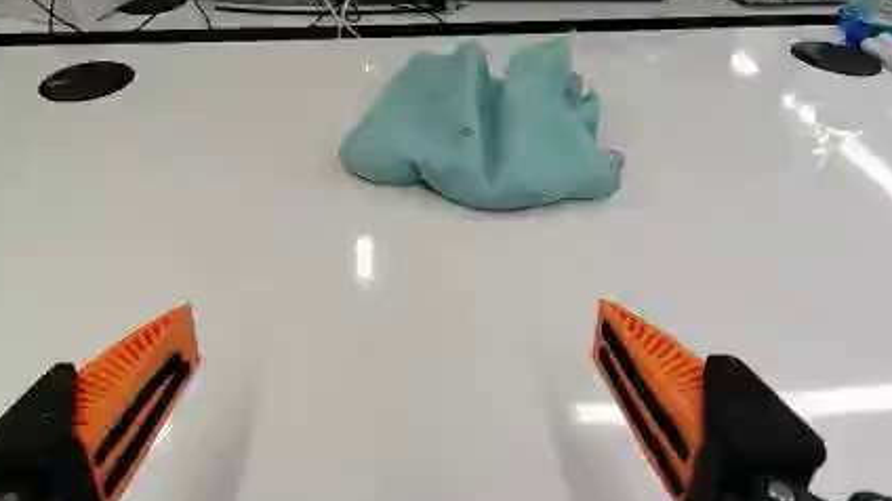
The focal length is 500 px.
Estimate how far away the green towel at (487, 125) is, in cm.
43.1
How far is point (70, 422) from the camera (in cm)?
11.6
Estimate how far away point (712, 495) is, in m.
0.11
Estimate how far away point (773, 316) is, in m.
0.29
